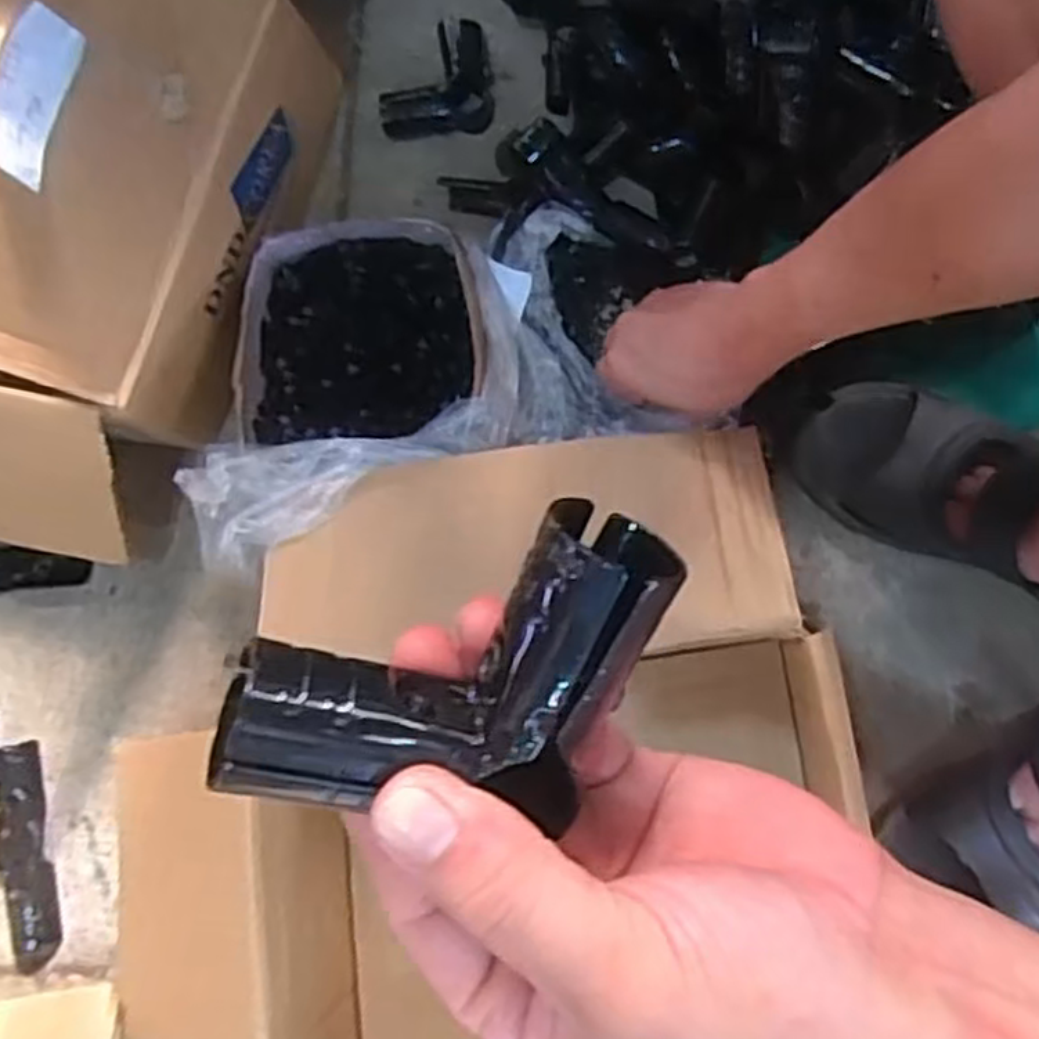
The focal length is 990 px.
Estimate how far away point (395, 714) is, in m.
0.206
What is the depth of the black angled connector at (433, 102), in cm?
76.5
